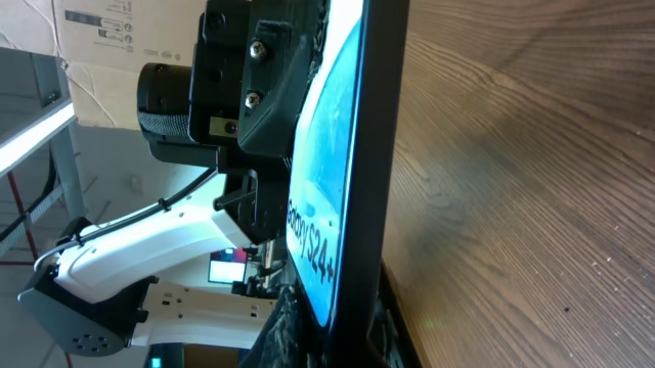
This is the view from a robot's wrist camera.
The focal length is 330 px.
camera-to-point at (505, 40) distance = 0.352 m
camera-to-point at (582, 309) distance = 0.246 m
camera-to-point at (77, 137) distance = 4.173 m
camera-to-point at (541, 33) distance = 0.307 m
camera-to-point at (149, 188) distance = 4.702 m
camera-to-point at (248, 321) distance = 0.410 m
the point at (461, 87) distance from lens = 0.420 m
